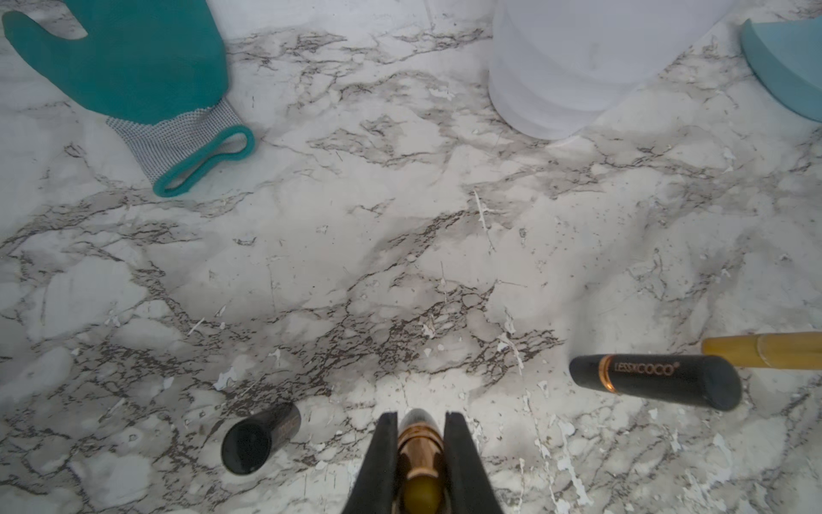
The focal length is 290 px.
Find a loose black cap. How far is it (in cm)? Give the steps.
Location: (257, 437)
Edge pixels: (244, 419), (275, 452)
Span in pixels = √((275 - 244)² + (452 - 419)²) = 45 px
True span ≈ 1.8 cm
Distance from the camera = focal length · true span / span in pixels = 290 · 1.8 / 45 = 11.6 cm
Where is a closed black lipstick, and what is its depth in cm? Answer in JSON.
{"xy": [659, 384], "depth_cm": 12.8}
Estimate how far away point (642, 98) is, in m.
0.259
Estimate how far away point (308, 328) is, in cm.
17.5
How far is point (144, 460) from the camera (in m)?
0.149
